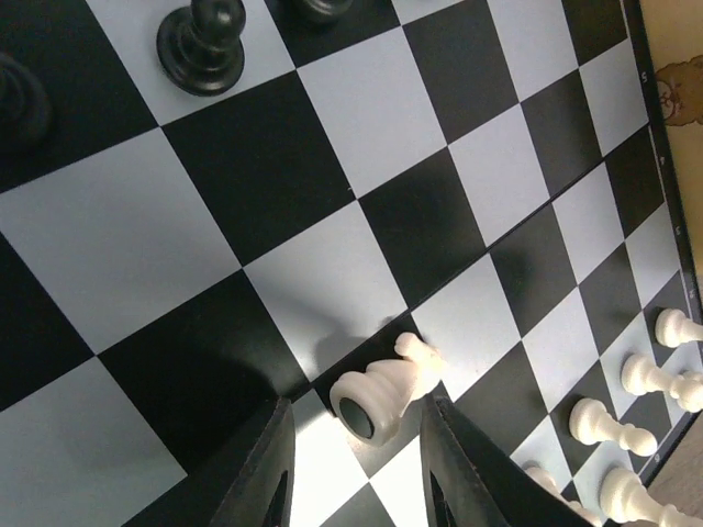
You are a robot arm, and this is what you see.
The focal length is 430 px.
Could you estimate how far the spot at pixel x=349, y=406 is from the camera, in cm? 9.5 centimetres.
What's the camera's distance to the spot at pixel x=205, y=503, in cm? 5.4 centimetres.
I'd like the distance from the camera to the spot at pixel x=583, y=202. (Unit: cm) 14.5 centimetres.
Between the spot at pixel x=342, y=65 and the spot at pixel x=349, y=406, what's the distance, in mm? 77 millimetres.
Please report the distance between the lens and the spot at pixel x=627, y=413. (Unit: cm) 16.9 centimetres.
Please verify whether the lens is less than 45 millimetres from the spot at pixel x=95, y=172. No.
